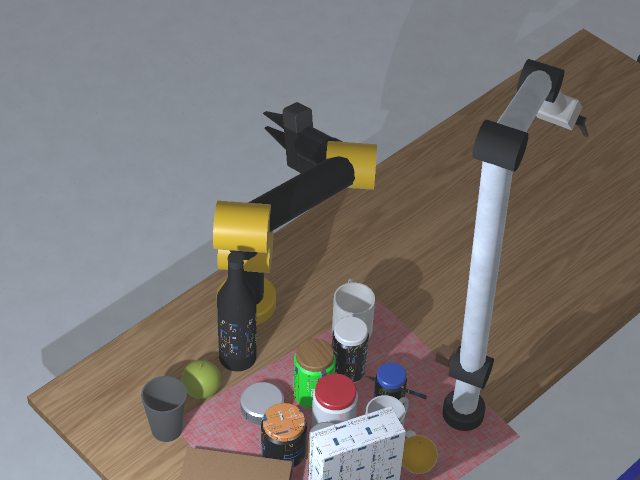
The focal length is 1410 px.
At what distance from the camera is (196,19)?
4.641m

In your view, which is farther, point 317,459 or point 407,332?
point 407,332

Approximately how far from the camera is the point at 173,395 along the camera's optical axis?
271.4 cm

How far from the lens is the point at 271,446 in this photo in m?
2.636

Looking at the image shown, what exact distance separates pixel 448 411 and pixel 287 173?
1.555 metres

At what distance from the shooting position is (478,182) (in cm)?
322.6

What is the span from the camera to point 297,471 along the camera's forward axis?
2.685m

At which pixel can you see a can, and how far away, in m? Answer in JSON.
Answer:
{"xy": [259, 400], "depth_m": 2.751}

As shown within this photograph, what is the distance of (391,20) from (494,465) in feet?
5.730

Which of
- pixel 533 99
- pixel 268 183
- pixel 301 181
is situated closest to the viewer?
pixel 533 99

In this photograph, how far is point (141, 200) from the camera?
13.373 feet

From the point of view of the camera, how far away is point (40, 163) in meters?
4.166

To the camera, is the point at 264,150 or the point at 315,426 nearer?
the point at 315,426

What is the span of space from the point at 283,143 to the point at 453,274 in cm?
46.2

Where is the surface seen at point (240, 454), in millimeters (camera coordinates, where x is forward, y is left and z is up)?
(2661, 150, -404)

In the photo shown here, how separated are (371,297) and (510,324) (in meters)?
0.307

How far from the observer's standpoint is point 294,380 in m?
2.758

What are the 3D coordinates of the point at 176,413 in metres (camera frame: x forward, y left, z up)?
(2.649, 0.269, -0.325)
